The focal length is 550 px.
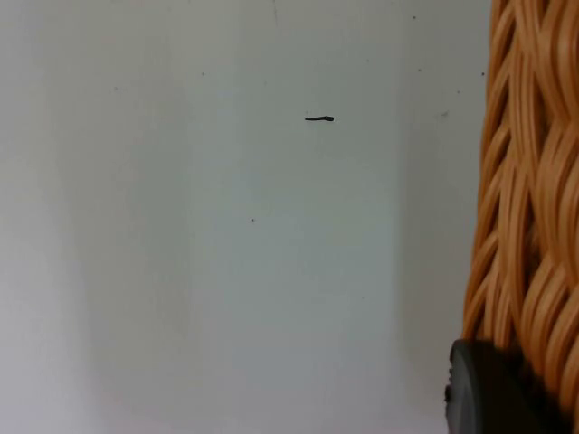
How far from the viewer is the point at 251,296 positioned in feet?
0.868

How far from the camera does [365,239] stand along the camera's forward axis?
27.8 cm

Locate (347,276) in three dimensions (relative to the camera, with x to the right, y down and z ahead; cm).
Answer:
(2.8, 2.5, 27.9)

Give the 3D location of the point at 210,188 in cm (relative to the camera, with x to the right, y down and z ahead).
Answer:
(-3.7, -1.7, 24.7)

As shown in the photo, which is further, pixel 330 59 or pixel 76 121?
pixel 330 59

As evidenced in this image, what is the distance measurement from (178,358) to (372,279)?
4.06 inches

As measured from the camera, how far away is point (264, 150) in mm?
252

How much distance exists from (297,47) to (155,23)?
0.201ft

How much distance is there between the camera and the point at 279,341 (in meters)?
0.274

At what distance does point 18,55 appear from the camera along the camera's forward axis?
0.700 feet

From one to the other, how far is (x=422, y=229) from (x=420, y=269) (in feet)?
0.073

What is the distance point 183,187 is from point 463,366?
15.3 centimetres

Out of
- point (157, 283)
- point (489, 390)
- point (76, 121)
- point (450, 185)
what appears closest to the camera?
point (489, 390)

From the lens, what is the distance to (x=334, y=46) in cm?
25.2

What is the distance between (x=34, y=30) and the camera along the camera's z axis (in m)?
0.214

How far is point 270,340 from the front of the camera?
273 millimetres

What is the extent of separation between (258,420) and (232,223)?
4.03 inches

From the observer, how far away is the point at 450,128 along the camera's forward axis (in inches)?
11.07

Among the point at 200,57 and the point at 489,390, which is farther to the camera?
the point at 200,57

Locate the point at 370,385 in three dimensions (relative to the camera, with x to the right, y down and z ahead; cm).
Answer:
(4.1, 8.5, 29.8)

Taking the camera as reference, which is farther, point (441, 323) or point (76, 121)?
point (441, 323)

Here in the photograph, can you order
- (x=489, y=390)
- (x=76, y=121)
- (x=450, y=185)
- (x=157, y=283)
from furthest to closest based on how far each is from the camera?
1. (x=450, y=185)
2. (x=157, y=283)
3. (x=76, y=121)
4. (x=489, y=390)

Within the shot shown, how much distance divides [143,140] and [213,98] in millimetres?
35
